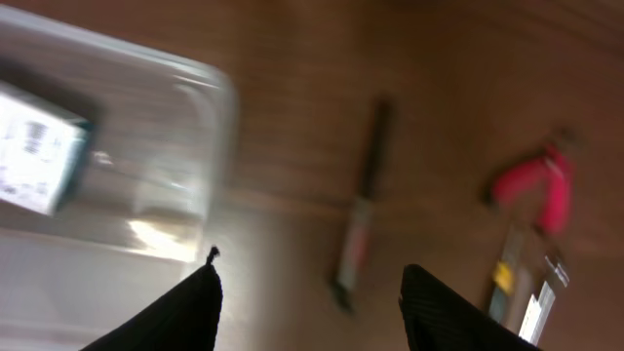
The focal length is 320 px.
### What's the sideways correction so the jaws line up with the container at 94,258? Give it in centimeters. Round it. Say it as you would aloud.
left nineteen centimetres

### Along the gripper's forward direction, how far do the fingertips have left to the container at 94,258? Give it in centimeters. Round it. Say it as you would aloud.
fifteen centimetres

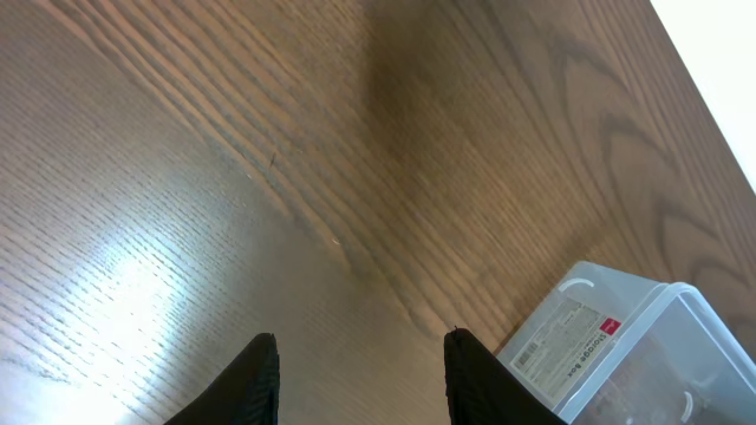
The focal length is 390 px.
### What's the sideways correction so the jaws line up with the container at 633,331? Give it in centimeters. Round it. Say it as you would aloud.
right eighteen centimetres

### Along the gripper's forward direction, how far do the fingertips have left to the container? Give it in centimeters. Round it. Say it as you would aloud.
thirteen centimetres

